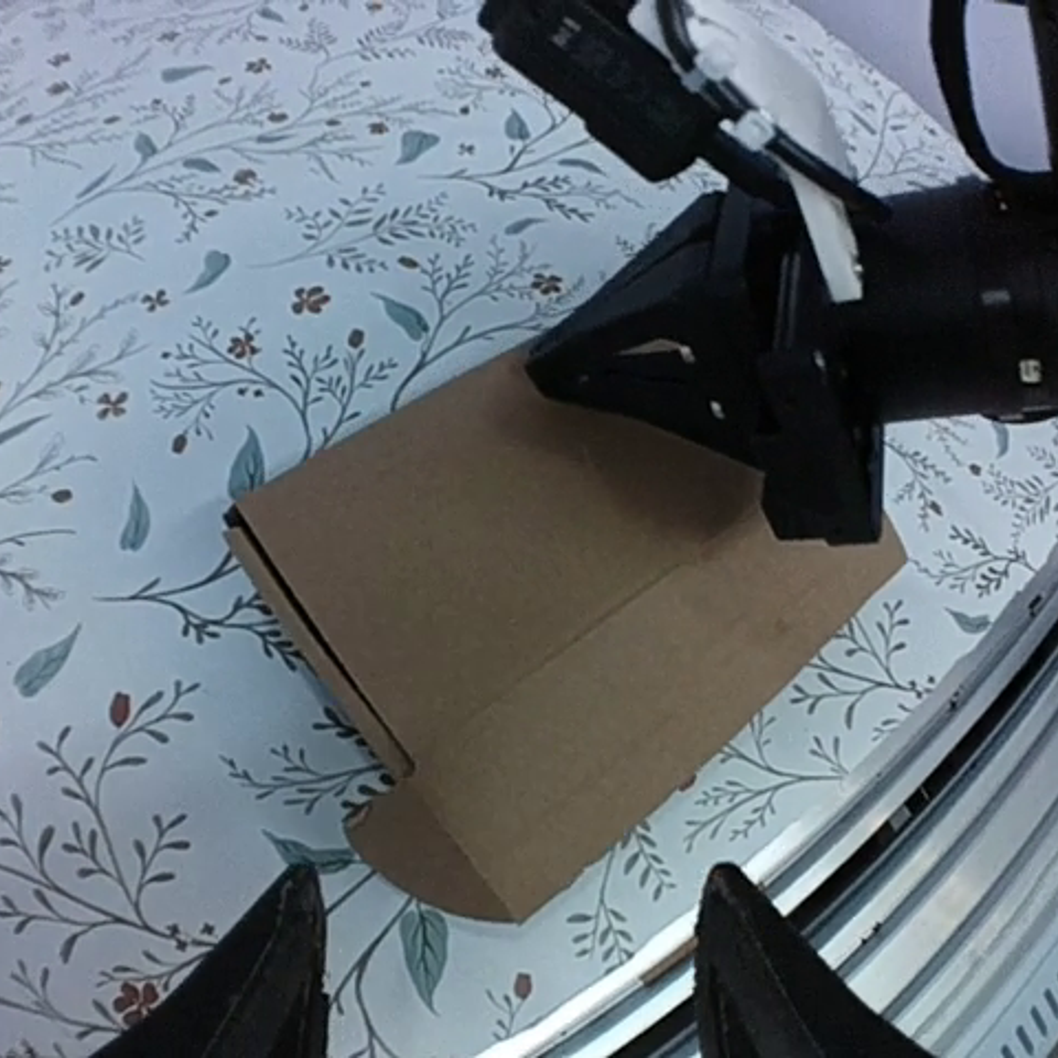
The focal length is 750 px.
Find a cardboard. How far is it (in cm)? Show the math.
Location: (545, 596)
Edge pixels: (380, 423), (696, 770)
Size in the image = √((696 − 380)² + (770 − 423)²) = 469 px
Actual size ≈ 13.5 cm
Depth = focal length × actual size ÷ size in the image = 750 × 13.5 ÷ 469 = 21.6 cm
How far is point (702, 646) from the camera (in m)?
0.203
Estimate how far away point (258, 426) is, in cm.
27.1
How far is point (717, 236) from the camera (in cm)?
16.6
